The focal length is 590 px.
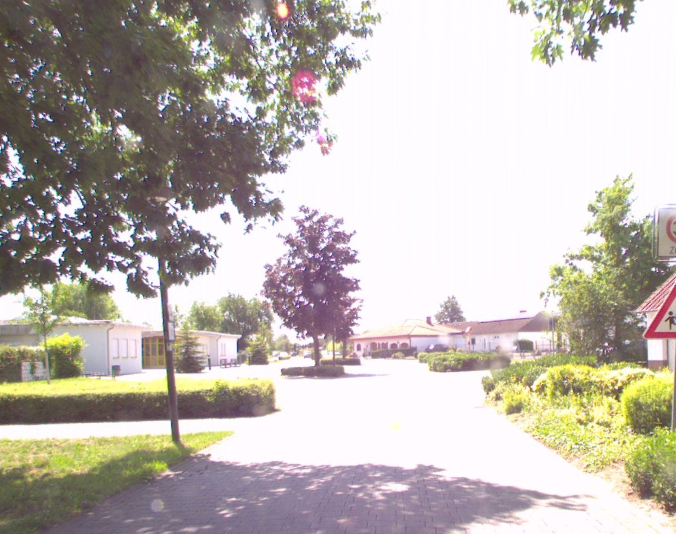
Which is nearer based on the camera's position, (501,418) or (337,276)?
(501,418)

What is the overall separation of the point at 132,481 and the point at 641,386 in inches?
274

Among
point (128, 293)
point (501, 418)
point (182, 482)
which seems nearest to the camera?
point (182, 482)

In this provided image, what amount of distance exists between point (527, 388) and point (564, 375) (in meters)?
2.79

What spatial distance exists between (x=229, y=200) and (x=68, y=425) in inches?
309

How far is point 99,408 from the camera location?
1338 cm

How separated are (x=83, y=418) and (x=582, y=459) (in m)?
10.6

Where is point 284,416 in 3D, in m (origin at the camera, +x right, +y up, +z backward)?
(-1.23, -3.50, -13.62)

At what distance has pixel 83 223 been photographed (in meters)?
8.71

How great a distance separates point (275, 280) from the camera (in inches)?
1414

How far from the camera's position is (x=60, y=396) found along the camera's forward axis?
13.2 meters

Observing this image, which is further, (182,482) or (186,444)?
(186,444)

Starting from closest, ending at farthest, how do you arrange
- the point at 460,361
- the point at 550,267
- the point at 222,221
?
the point at 222,221
the point at 550,267
the point at 460,361

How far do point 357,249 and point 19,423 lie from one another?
26.3m

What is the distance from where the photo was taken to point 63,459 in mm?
8615

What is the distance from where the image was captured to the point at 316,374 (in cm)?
3404

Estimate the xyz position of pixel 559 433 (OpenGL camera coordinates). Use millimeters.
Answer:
(3310, -2436, -8273)

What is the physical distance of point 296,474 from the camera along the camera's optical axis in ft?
23.0

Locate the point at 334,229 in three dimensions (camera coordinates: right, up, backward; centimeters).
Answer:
(-10, 221, -3809)

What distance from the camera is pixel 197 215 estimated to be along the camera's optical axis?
7.80m

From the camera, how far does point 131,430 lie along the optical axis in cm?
1170

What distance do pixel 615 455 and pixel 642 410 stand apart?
1.36 meters

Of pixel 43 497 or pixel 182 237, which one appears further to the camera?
pixel 182 237
